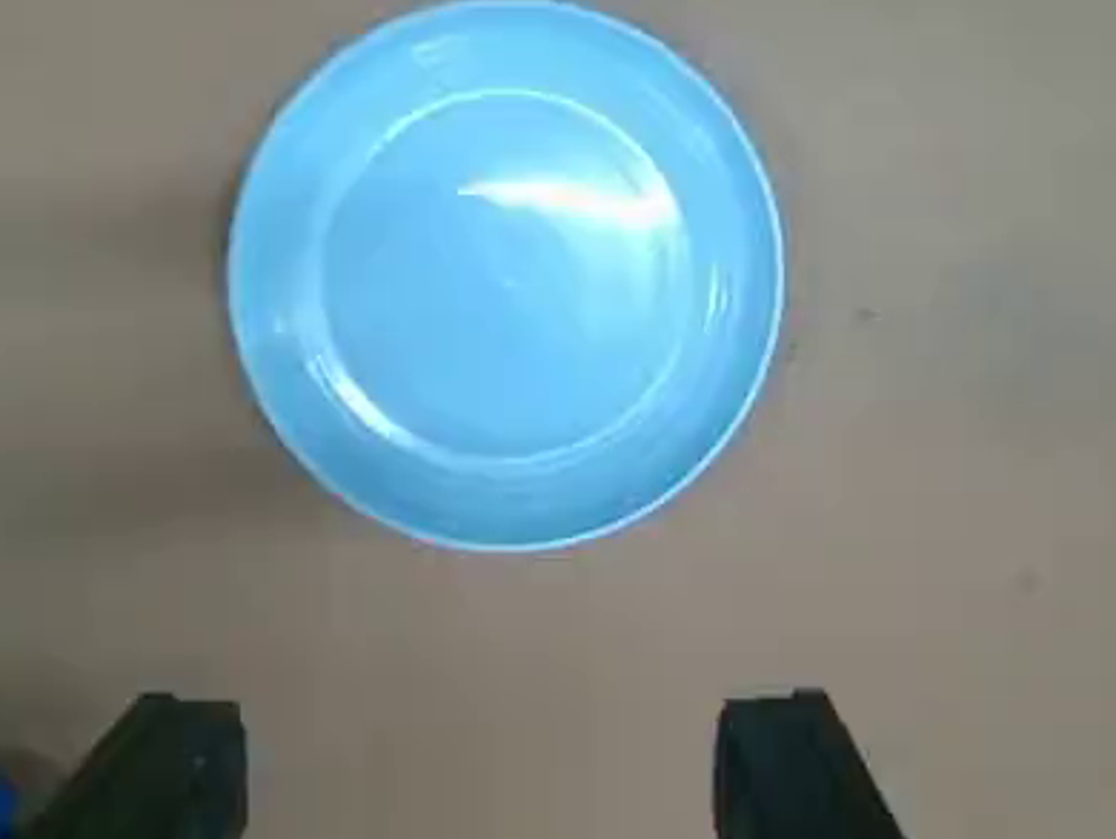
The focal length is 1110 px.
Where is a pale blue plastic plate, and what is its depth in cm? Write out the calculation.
Pixel: (507, 262)
Opposite edges: (230, 273), (782, 273)
Size in the image = 782 - 230 = 552 px
Real size ≈ 19.6 cm
Distance from the camera = focal length * real size / size in the image = 1110 * 19.6 / 552 = 39.4 cm
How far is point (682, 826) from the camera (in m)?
0.459
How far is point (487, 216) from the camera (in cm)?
40.5
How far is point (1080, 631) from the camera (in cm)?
46.5
